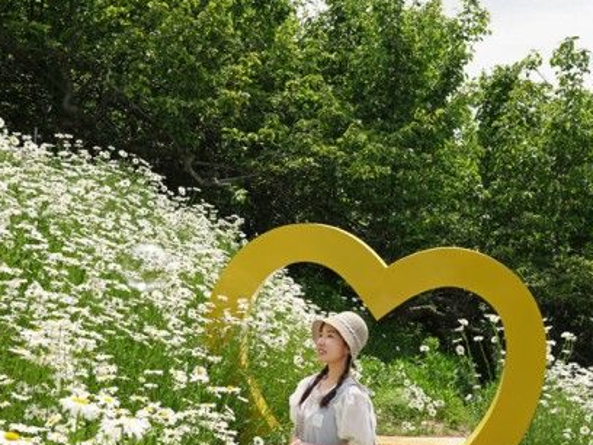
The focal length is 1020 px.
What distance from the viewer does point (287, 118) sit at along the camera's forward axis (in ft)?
65.9

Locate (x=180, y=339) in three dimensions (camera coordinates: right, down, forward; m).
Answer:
(-0.75, 0.76, 6.71)

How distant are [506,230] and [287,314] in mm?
10480

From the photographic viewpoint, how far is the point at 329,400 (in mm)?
5612

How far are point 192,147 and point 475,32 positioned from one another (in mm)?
7509

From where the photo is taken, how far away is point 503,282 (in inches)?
298

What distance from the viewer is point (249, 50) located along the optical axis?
65.4ft

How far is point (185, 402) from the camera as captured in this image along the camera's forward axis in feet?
21.0

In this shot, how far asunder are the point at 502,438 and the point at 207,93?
38.7 ft

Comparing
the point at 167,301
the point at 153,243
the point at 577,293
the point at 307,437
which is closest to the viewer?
the point at 307,437

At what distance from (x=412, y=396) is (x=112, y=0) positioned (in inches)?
398

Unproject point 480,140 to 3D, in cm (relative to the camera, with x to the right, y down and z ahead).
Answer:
(417, -187, 2294)

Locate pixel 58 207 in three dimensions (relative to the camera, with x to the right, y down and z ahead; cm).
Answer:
(-202, -13, 890)

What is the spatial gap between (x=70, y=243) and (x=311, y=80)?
1161cm

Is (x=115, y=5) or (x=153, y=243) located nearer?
(x=153, y=243)

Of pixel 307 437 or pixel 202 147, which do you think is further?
pixel 202 147

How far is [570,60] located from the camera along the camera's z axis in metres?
20.7

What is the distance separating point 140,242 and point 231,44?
32.4ft

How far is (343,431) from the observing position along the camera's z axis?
5514 mm

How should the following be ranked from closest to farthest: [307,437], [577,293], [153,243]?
[307,437] → [153,243] → [577,293]

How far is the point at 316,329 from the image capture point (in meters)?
5.82

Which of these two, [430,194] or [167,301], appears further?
[430,194]

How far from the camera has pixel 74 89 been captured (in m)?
18.2
